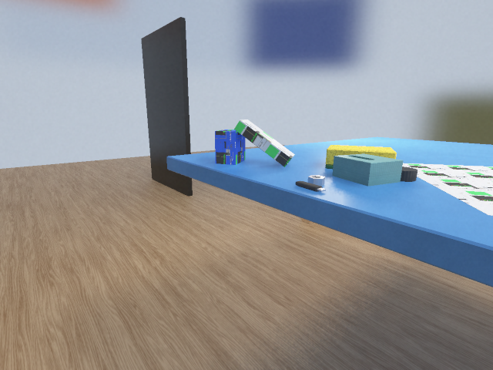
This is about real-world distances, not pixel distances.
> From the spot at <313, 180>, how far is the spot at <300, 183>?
2.0 centimetres
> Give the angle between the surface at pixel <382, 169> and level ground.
90 deg
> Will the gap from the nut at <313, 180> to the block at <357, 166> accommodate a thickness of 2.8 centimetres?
yes
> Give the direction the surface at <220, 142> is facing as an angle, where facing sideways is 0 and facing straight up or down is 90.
0 deg
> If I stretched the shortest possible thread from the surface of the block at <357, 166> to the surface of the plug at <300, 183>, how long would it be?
7.0 centimetres
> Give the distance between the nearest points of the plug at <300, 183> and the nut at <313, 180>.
0.7 centimetres
